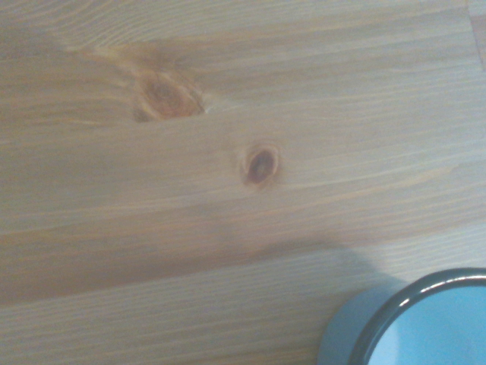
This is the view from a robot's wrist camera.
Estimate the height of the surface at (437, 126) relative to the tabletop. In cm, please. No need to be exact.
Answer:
0
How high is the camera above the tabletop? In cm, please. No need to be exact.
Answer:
22
